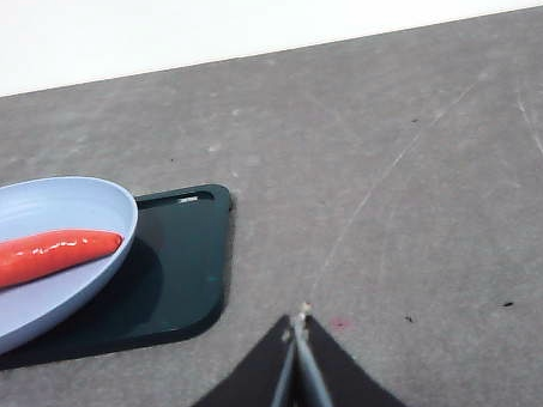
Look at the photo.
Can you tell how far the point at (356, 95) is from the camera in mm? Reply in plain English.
Roughly 563 millimetres.
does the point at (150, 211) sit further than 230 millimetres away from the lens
yes
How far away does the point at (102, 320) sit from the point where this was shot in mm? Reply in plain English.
It's 322 millimetres away.
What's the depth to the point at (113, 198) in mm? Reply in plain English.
It's roughly 405 millimetres from the lens.
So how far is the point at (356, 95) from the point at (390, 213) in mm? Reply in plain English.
About 227 millimetres apart.
